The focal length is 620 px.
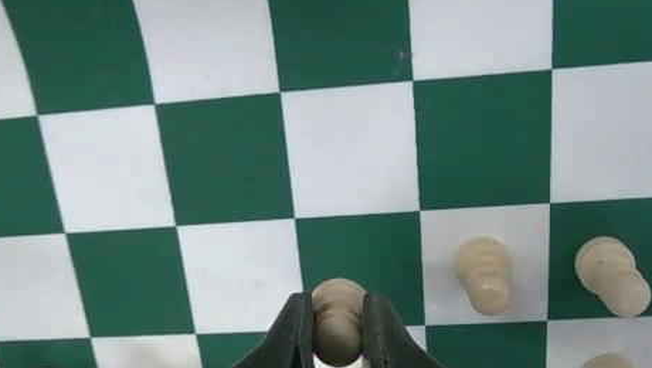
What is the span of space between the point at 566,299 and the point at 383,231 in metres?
0.058

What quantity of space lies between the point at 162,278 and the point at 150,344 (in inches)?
0.98

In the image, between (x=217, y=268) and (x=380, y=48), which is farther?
(x=217, y=268)

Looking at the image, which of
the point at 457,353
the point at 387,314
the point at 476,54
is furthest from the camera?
the point at 457,353

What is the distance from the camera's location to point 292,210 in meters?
0.183

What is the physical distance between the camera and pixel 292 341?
10.6cm

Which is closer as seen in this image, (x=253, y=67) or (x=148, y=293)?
(x=253, y=67)

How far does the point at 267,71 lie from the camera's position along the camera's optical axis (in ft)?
0.573

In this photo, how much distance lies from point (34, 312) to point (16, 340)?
0.014 m

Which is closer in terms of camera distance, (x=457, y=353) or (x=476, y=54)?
(x=476, y=54)

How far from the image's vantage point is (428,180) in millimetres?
176

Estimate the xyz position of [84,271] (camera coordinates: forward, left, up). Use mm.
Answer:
(198, 77, -28)

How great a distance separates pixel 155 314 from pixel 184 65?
80 mm

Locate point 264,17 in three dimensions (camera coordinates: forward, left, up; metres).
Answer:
(0.171, 0.016, 0.044)

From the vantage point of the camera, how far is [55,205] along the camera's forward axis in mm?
193

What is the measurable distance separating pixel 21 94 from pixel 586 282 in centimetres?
17.2

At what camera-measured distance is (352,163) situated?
17.8 centimetres

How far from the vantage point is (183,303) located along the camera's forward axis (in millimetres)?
196

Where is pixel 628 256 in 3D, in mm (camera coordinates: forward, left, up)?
(166, -84, -20)

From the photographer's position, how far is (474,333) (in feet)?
0.607

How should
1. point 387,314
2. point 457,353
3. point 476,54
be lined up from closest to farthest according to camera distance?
point 387,314, point 476,54, point 457,353

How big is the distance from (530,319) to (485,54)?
0.260ft

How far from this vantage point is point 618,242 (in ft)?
0.554
